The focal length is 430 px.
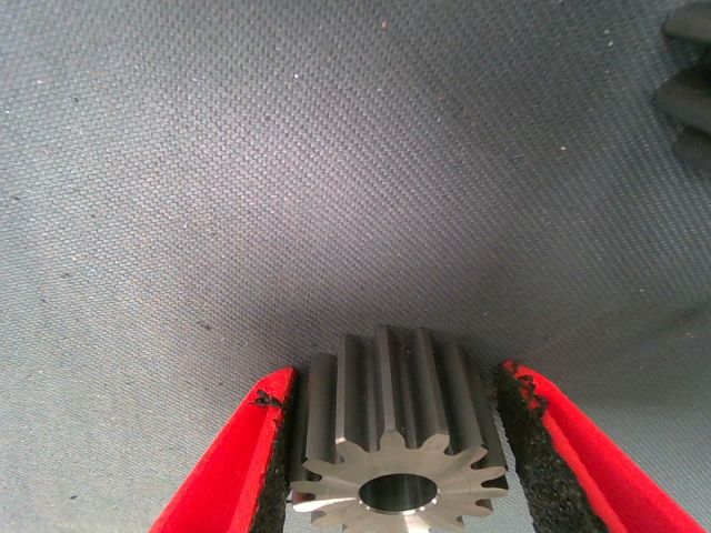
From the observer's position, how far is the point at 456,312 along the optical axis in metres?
0.09

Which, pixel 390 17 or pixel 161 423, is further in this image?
pixel 161 423

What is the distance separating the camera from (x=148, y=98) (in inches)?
2.52

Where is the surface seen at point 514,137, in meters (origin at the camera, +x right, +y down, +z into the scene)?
(0.025, -0.020, 0.068)

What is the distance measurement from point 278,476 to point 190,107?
0.06 metres

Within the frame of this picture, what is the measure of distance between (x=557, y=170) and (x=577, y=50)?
1.8 centimetres

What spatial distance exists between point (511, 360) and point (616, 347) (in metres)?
0.02

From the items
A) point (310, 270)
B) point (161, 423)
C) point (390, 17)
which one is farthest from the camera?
point (161, 423)

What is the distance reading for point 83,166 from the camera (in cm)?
6.8

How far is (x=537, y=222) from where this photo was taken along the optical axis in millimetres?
76

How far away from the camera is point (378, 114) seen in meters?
0.07

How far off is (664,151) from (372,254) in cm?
5.2

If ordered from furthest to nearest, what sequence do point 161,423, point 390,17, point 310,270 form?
1. point 161,423
2. point 310,270
3. point 390,17

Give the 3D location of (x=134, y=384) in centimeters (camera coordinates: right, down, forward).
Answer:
(-5.1, 2.8, 9.5)

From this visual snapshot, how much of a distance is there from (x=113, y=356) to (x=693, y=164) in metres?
0.12

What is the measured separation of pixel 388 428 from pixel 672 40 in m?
0.07

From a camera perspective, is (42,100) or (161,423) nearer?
(42,100)

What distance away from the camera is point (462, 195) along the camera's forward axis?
0.07 m

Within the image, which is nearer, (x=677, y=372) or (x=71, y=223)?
(x=71, y=223)

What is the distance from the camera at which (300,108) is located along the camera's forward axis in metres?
0.07

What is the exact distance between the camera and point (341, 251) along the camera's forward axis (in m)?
0.08

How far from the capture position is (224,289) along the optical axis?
0.270 feet

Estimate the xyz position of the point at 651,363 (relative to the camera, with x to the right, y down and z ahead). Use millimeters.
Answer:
(65, 23, 95)
